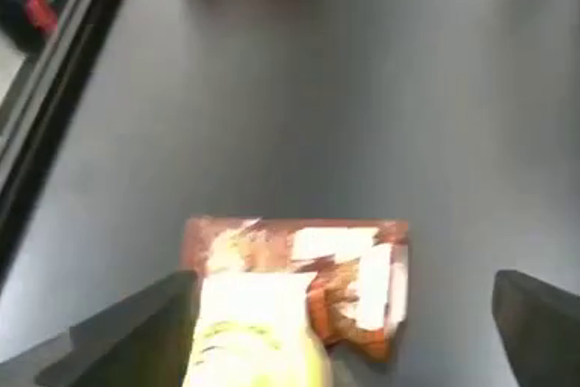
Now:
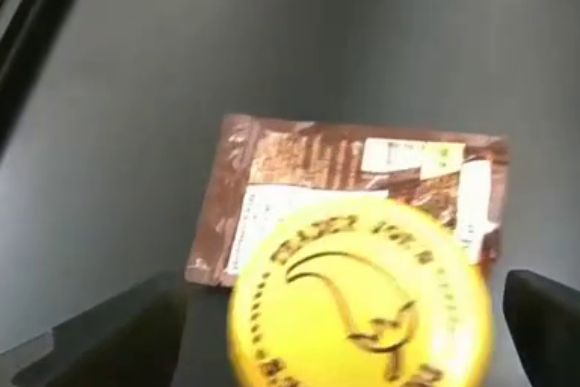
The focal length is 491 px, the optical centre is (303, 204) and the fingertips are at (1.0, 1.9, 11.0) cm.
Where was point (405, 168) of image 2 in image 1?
[323, 255]
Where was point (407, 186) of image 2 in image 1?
[324, 270]
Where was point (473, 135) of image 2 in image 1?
[384, 221]
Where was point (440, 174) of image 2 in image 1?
[349, 259]
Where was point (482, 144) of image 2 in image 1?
[387, 230]
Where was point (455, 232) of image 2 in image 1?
[358, 306]
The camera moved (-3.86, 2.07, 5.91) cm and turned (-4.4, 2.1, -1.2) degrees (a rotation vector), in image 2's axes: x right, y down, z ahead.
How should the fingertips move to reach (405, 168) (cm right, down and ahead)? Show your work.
In image 1: (323, 255)
Lens distortion: small
With the camera's turn undone = (323, 255) rotated by (4.4, -2.1, 1.2) degrees = (304, 217)
Parallax in x = 304 - 405 = -101 px
Pixels from centre = 304 - 303 = 1 px
Depth = (focal length * move right - pixels from centre * move ahead) / parallax = (491 * (-3.86) - 1 * 5.91) / (-101) = (-1895.26 - 5.91) / (-101) = -1901.17 / (-101) = 18.8 cm
Right of the camera = (x - centre x) * depth / focal length = (405 - 303) * 18.8 / 491 = 3.9 cm
Down from the camera = (y - centre y) * depth / focal length = (168 - 204) * 18.8 / 491 = -1.4 cm
Offset = (right, down, depth) - fingertips = (3.9, -1.4, 18.8) - (1.0, 1.9, 11.0) = (2.9, -3.3, 7.8) cm
Between the fingers? no
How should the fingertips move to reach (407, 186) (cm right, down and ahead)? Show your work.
In image 1: (324, 270)
Lens distortion: small
With the camera's turn undone = (324, 270) rotated by (4.4, -2.1, 1.2) degrees = (305, 232)
Parallax in x = 305 - 407 = -102 px
Pixels from centre = 305 - 303 = 2 px
Depth = (focal length * move right - pixels from centre * move ahead) / parallax = (491 * (-3.86) - 2 * 5.91) / (-102) = (-1895.26 - 11.82) / (-102) = -1907.08 / (-102) = 18.7 cm
Right of the camera = (x - centre x) * depth / focal length = (407 - 303) * 18.7 / 491 = 4.0 cm
Down from the camera = (y - centre y) * depth / focal length = (186 - 204) * 18.7 / 491 = -0.7 cm
Offset = (right, down, depth) - fingertips = (4.0, -0.7, 18.7) - (1.0, 1.9, 11.0) = (3.0, -2.6, 7.7) cm
Between the fingers? no
